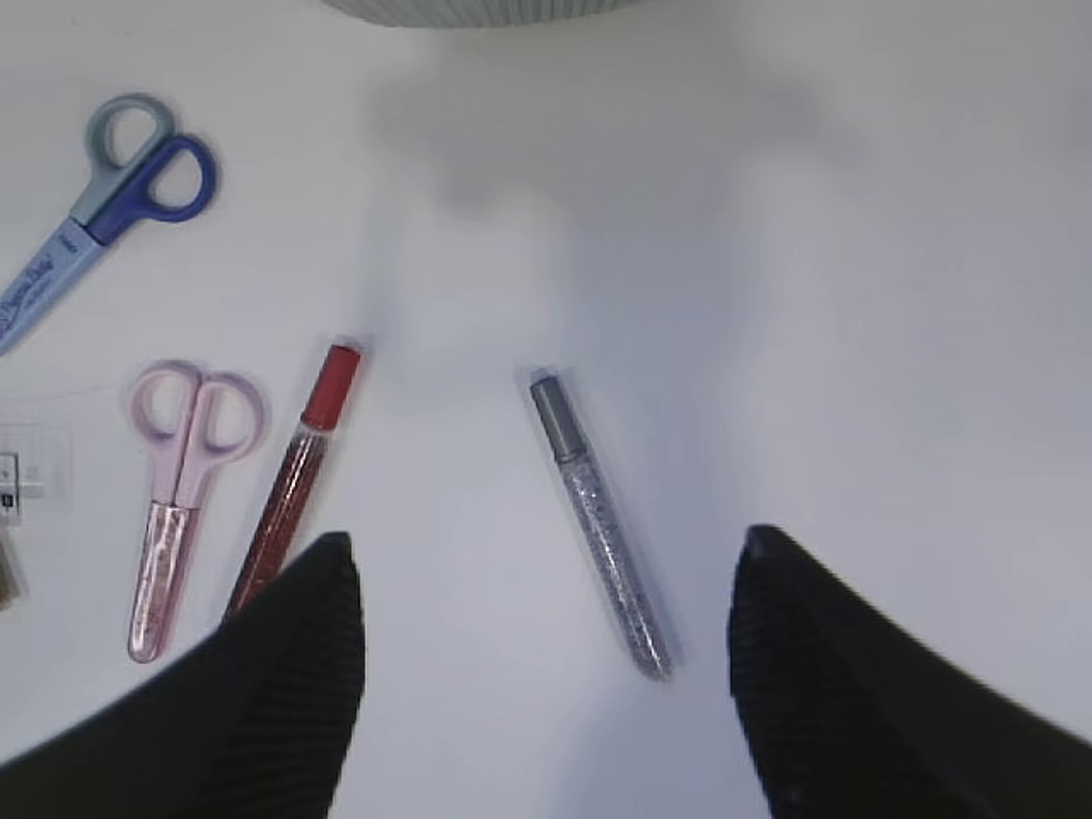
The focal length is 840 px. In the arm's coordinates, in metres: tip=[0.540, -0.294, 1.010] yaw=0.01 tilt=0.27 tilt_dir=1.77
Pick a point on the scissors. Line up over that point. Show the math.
Scissors: pixel (115, 200)
Where the gripper would land: (558, 353)
Offset right in the image ≈ -0.171 m
Offset up in the image ≈ 0.060 m
Image right, in the arm's axes = (cos(yaw), sin(yaw)) = (cos(0.01), sin(0.01)) = (1.000, 0.010)
Image up, in the arm's axes = (-sin(yaw), cos(yaw)) = (-0.010, 1.000)
Move = offset right × image right + offset up × image up = -0.171 × (1.000, 0.010) + 0.060 × (-0.010, 1.000) = (-0.172, 0.058) m
Goal = tip + move = (0.540, -0.294) + (-0.172, 0.058) = (0.368, -0.236) m
Length of the move = √((-0.172)² + 0.058²) = 0.182 m
Already lined up (within 0.02 m)? 0.182 ≥ 0.02, so no
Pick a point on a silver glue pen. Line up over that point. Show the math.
Silver glue pen: pixel (592, 507)
Where the gripper would land: (558, 353)
Offset right in the image ≈ 0.014 m
Offset up in the image ≈ -0.058 m
Image right, in the arm's axes = (cos(yaw), sin(yaw)) = (cos(0.01), sin(0.01)) = (1.000, 0.010)
Image up, in the arm's axes = (-sin(yaw), cos(yaw)) = (-0.010, 1.000)
Move = offset right × image right + offset up × image up = 0.014 × (1.000, 0.010) + (-0.058) × (-0.010, 1.000) = (0.015, -0.058) m
Goal = tip + move = (0.540, -0.294) + (0.015, -0.058) = (0.555, -0.352) m
Length of the move = √(0.015² + (-0.058)²) = 0.060 m
Already lined up (within 0.02 m)? 0.060 ≥ 0.02, so no
